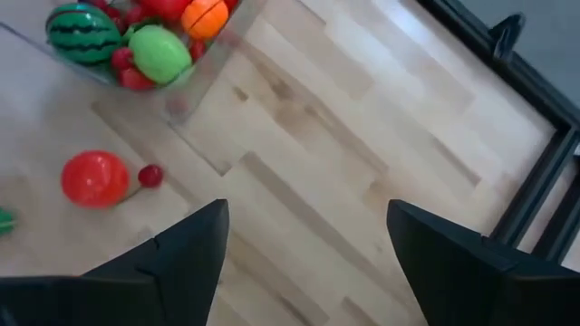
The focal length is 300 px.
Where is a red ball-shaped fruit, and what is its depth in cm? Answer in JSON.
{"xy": [95, 175], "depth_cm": 26.0}
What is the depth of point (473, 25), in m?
0.400
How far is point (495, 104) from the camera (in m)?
0.397
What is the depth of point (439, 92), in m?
0.386
